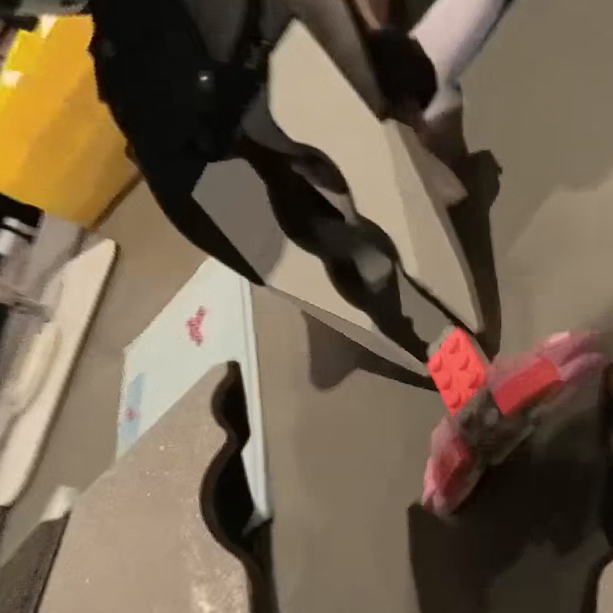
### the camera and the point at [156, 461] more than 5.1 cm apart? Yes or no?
Yes

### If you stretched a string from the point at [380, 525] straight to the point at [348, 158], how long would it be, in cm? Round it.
The actual distance between the point at [380, 525] and the point at [348, 158] is close to 11 cm.

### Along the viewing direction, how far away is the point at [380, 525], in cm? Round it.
The camera sees the point at [380, 525] at a depth of 19 cm.

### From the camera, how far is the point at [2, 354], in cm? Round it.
The range from the camera to the point at [2, 354] is 73 cm.

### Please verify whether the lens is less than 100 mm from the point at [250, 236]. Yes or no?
No

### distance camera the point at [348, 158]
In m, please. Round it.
From the lens, the point at [348, 158] is about 0.20 m away.

